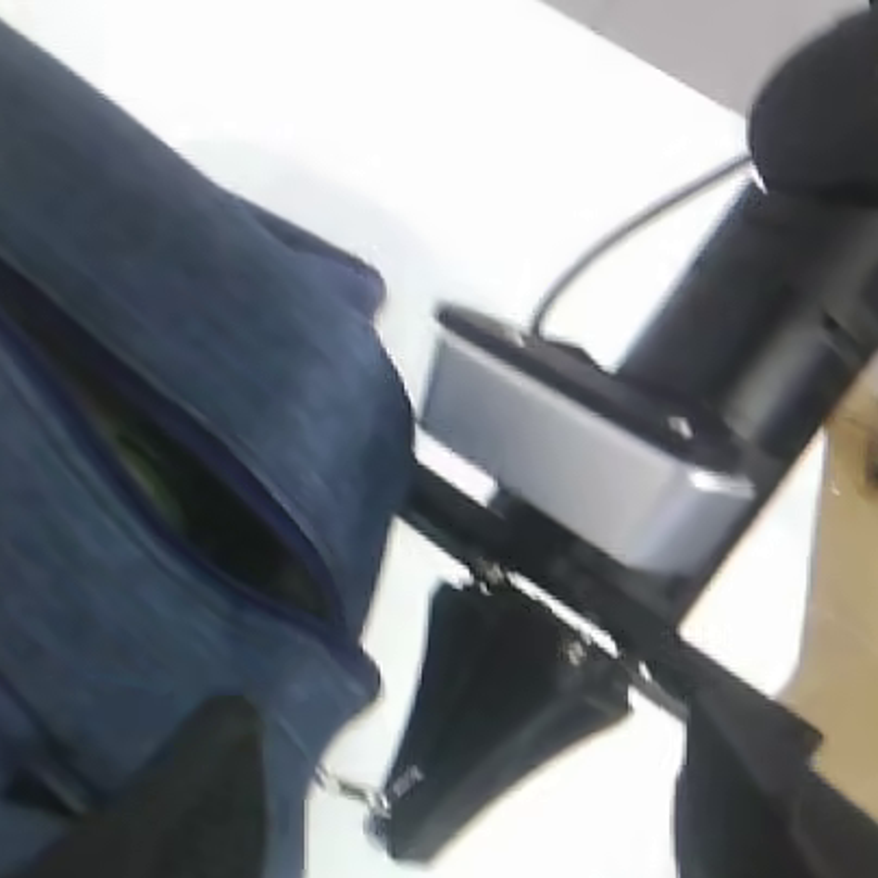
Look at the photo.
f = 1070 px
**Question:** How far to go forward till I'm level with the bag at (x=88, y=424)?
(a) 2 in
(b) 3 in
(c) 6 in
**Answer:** b

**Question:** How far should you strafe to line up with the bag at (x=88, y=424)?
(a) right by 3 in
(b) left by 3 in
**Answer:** b

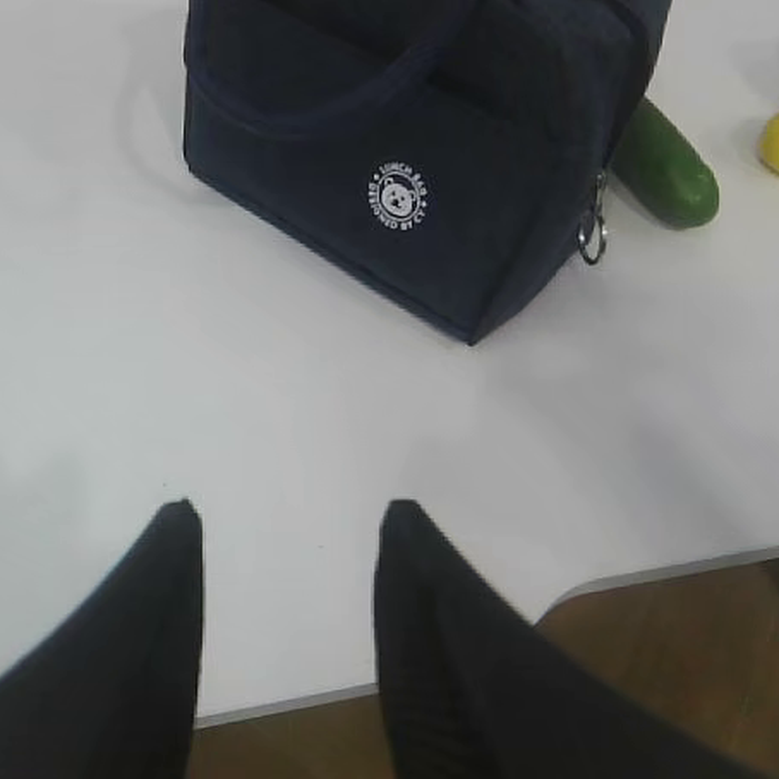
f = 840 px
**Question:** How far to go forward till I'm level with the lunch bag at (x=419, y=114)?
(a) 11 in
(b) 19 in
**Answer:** a

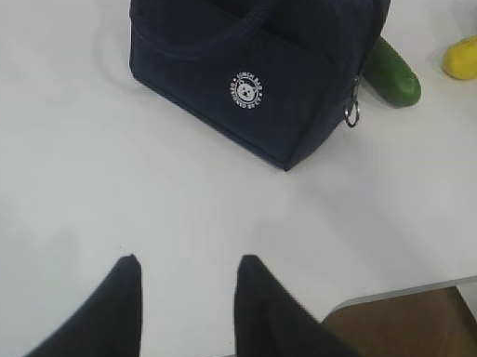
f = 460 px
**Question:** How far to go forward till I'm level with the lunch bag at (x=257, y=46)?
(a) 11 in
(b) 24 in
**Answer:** a

